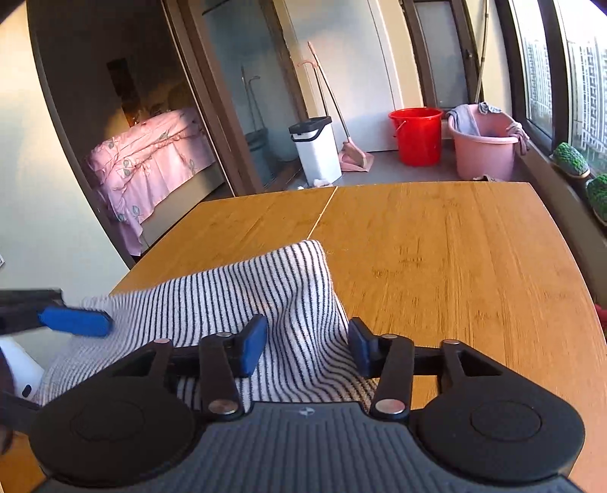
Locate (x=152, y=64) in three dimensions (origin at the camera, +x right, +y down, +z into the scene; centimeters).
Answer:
(-185.0, -230.8, 240.6)

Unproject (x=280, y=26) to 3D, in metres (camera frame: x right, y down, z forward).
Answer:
(-0.187, -1.581, 1.449)

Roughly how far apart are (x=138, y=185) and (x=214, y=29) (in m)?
1.272

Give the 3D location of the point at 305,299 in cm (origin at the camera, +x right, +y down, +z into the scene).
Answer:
(-0.1, 2.0, 13.2)

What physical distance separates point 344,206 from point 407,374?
28.1 centimetres

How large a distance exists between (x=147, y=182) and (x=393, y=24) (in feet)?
5.864

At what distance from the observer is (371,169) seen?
5.441 ft

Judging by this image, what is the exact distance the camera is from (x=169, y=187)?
5.049 feet

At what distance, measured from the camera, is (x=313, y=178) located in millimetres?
1612

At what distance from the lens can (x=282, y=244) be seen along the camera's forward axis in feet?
0.992

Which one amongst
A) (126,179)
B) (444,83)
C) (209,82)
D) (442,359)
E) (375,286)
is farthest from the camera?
(444,83)

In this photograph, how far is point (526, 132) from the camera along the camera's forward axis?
113.8cm

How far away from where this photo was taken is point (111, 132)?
2.511 meters

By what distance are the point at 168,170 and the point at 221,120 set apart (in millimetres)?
555

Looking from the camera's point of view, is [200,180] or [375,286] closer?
[375,286]

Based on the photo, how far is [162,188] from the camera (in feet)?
4.878

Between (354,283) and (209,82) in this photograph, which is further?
(209,82)

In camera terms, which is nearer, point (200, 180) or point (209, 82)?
point (209, 82)

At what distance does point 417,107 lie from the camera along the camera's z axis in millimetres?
1528

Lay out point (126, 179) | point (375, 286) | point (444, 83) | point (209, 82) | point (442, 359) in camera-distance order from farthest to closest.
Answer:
point (444, 83) > point (126, 179) > point (209, 82) > point (375, 286) > point (442, 359)

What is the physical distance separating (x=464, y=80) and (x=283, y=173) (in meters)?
1.361

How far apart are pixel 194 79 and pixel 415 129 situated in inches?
46.73

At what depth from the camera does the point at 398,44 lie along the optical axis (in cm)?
134.6
